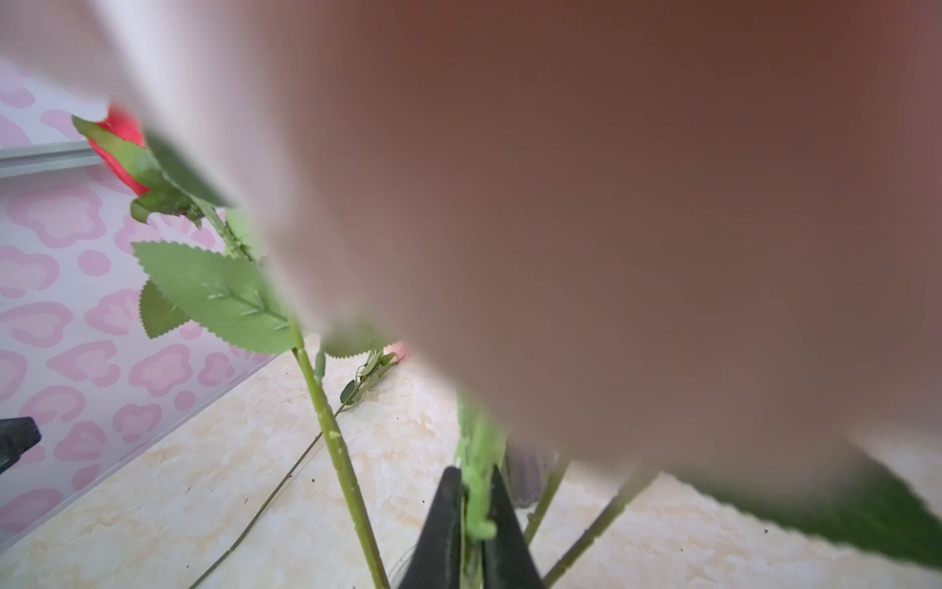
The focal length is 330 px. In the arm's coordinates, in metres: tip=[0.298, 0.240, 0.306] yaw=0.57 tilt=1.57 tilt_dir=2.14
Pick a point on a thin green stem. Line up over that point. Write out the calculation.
Thin green stem: pixel (476, 509)
Spot straight below the gripper: (464, 484)
Gap right in the picture ≈ 0.005 m
Gap up in the picture ≈ -0.015 m
Picture right, in the arm's axes = (cos(yaw), sin(yaw)) = (cos(0.57), sin(0.57)) = (0.842, 0.540)
Picture up, in the arm's axes = (-sin(yaw), cos(yaw)) = (-0.540, 0.842)
Move = gap right * picture right + gap up * picture up = 0.005 * (0.842, 0.540) + (-0.015) * (-0.540, 0.842) = (0.012, -0.010) m
Goal = tip + move = (0.298, 0.240) + (0.012, -0.010) = (0.310, 0.230) m
Distance to move = sqrt(0.012^2 + (-0.010)^2) = 0.016 m
Lined up to begin with (within 0.02 m)? 0.016 < 0.02, so yes
